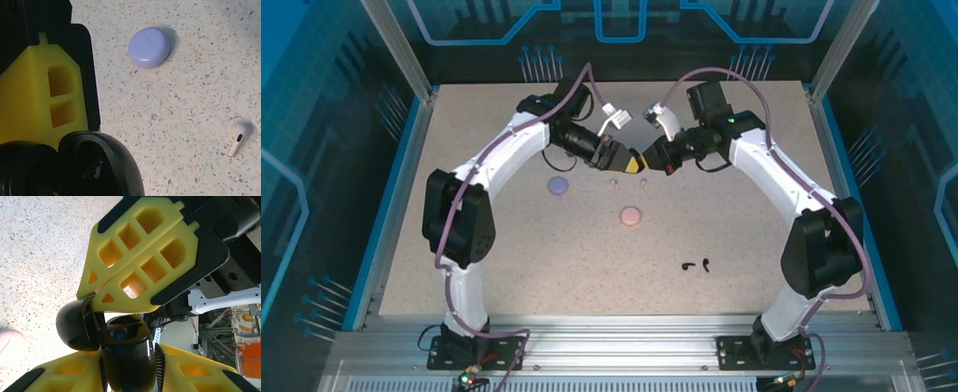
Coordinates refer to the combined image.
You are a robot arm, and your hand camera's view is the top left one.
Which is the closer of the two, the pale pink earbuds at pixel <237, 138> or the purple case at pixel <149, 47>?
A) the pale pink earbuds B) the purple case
A)
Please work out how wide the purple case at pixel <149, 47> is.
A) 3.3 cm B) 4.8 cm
B)
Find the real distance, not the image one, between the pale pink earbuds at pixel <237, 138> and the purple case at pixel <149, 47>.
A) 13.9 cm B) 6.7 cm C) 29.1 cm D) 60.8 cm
A)
